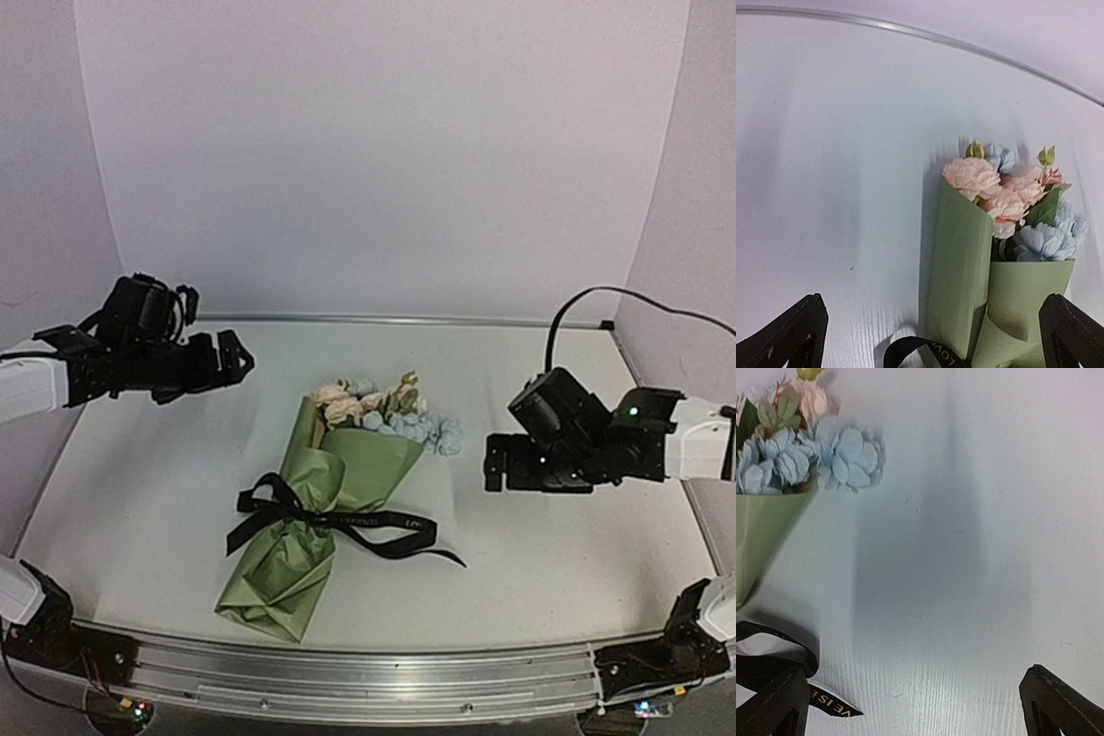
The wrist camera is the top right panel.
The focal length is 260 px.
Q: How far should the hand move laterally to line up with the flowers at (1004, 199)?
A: The left/right gap between the gripper fingers and the flowers at (1004, 199) measures 7.7 cm right.
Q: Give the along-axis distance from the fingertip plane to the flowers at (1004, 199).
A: Measured along the approach axis, the fingertips are short of the flowers at (1004, 199) by 19.3 cm.
